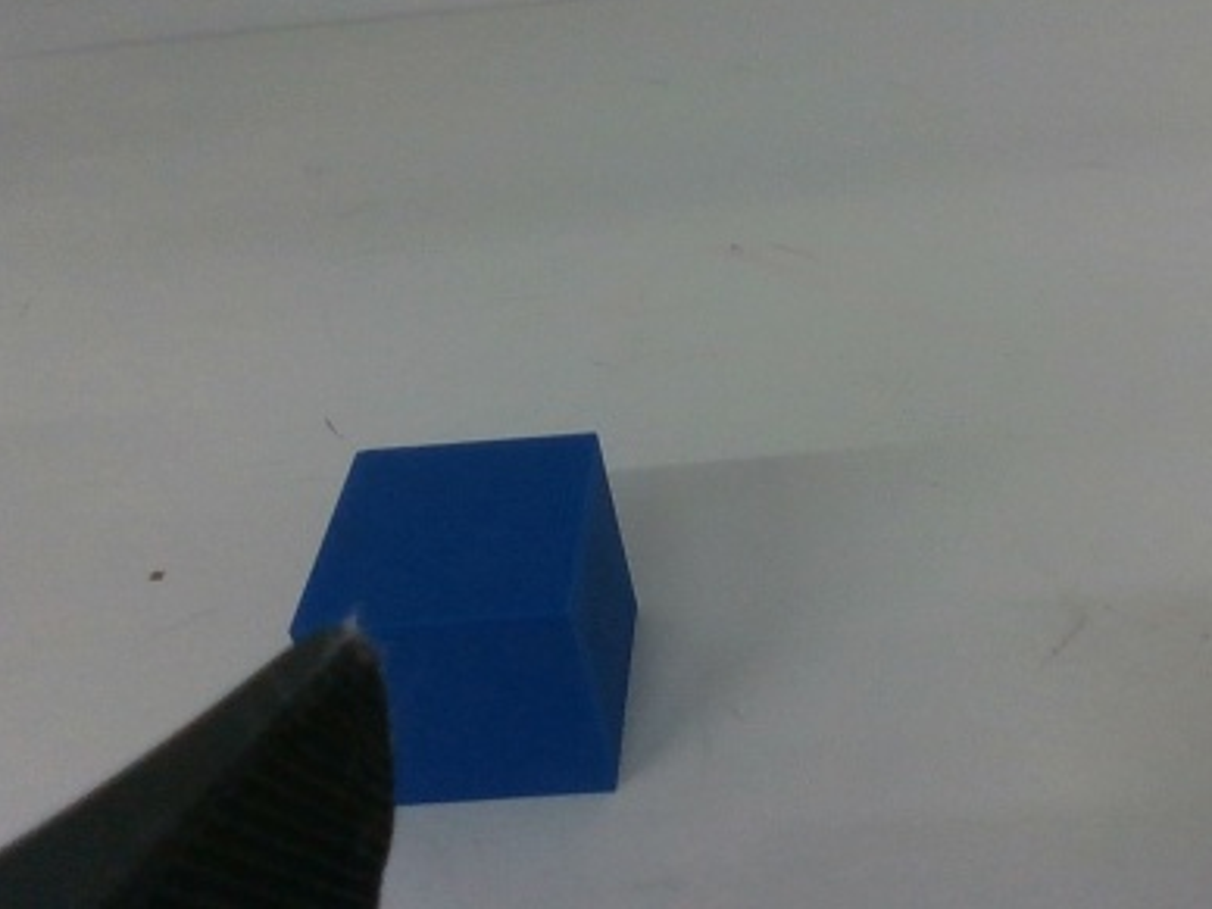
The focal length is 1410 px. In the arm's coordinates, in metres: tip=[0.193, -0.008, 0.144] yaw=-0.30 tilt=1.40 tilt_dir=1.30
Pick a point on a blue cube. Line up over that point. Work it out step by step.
Blue cube: pixel (470, 563)
Going straight down, the gripper lands: below the picture
Gap right in the picture ≈ -0.066 m
Gap up in the picture ≈ 0.118 m
Picture right, in the arm's axes = (cos(yaw), sin(yaw)) = (cos(-0.30), sin(-0.30)) = (0.955, -0.296)
Picture up, in the arm's axes = (-sin(yaw), cos(yaw)) = (0.296, 0.955)
Move = gap right × picture right + gap up × picture up = -0.066 × (0.955, -0.296) + 0.118 × (0.296, 0.955) = (-0.028, 0.132) m
New position = tip + move = (0.193, -0.008) + (-0.028, 0.132) = (0.165, 0.124) m
Length of the move = √((-0.028)² + 0.132²) = 0.135 m
Lined up before moving (within 0.02 m)? 0.135 ≥ 0.02, so no
